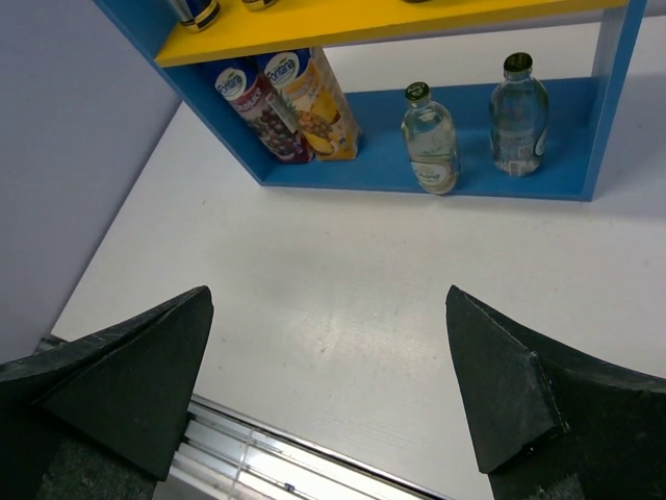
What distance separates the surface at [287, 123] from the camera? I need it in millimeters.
Approx. 616 millimeters
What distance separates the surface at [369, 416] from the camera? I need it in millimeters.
Approx. 487 millimeters
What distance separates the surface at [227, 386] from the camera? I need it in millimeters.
Approx. 574 millimeters
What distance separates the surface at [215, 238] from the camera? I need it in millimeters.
Approx. 713 millimeters
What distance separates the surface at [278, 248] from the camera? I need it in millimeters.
Approx. 651 millimeters
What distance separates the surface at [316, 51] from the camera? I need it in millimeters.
Approx. 519 millimeters
